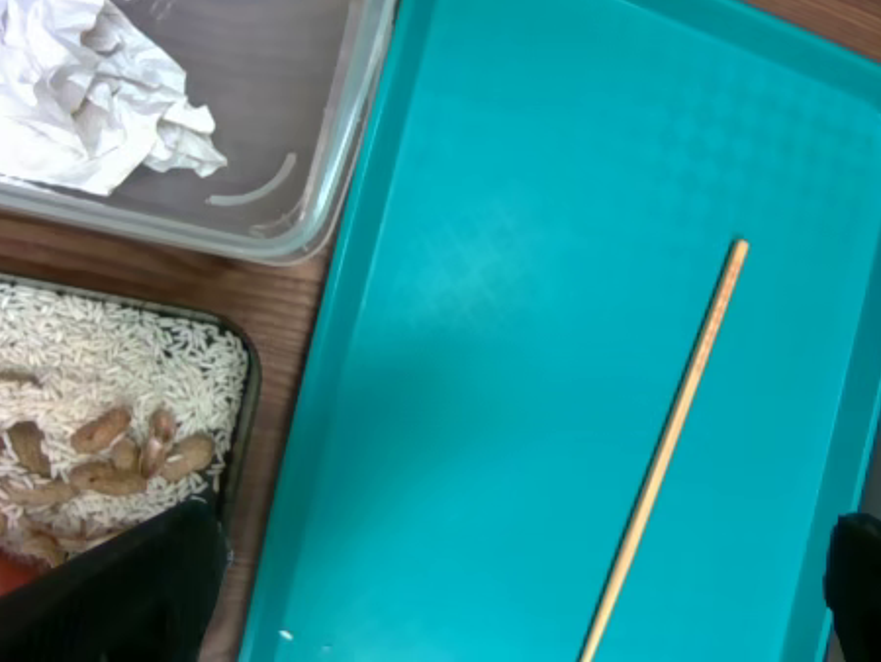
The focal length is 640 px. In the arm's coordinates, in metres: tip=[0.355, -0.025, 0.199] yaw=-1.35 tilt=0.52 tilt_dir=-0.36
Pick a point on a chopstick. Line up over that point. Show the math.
Chopstick: pixel (678, 414)
Spot straight below the gripper: (391, 371)
Error right in the picture ~ 0.146 m
Error up in the picture ~ -0.026 m
Picture right, in the arm's axes = (cos(yaw), sin(yaw)) = (cos(-1.35), sin(-1.35)) = (0.219, -0.976)
Picture up, in the arm's axes = (-sin(yaw), cos(yaw)) = (0.976, 0.219)
Move = error right * picture right + error up * picture up = 0.146 * (0.219, -0.976) + (-0.026) * (0.976, 0.219) = (0.007, -0.148) m
Goal = tip + move = (0.355, -0.025) + (0.007, -0.148) = (0.362, -0.173) m
Distance to move = sqrt(0.007**2 + (-0.148)**2) = 0.148 m
Lined up to begin with (within 0.02 m)? 0.148 >= 0.02, so no
